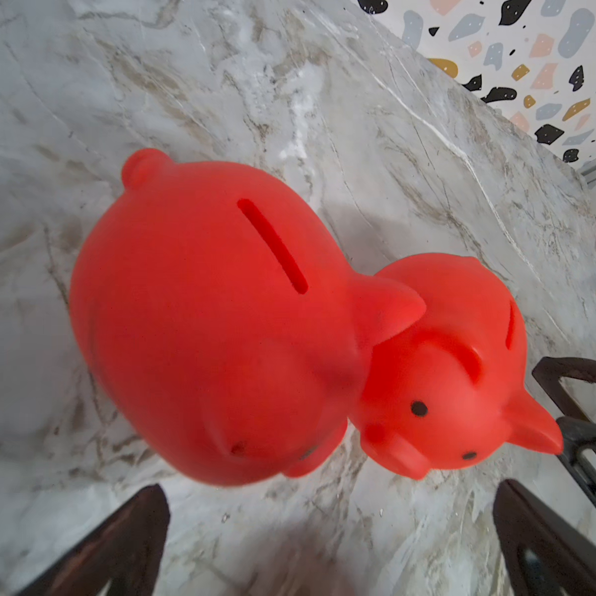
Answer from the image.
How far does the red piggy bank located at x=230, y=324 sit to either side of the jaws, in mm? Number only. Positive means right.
-28
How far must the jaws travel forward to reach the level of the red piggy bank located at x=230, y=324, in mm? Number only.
17
